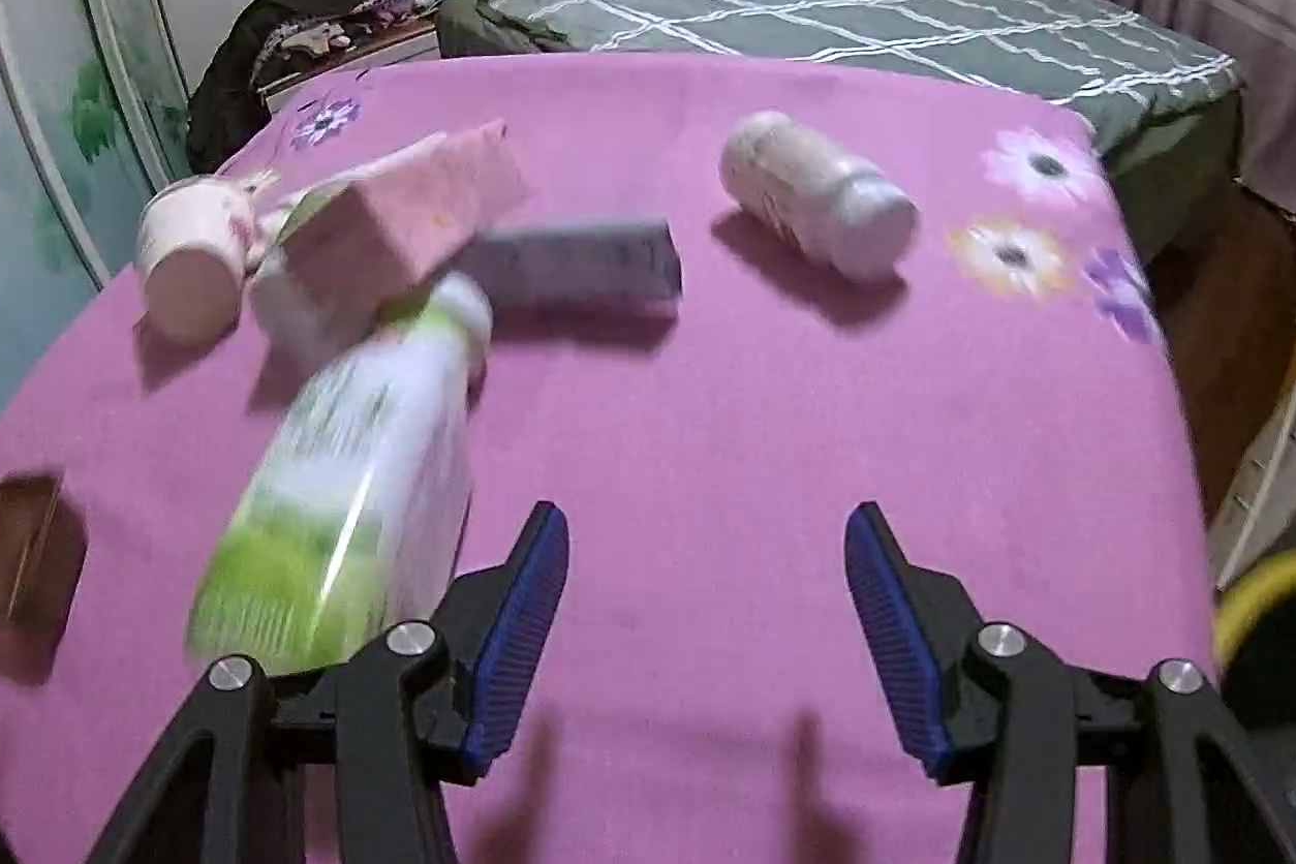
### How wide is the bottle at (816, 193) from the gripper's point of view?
4.3cm

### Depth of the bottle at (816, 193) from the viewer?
23.5cm

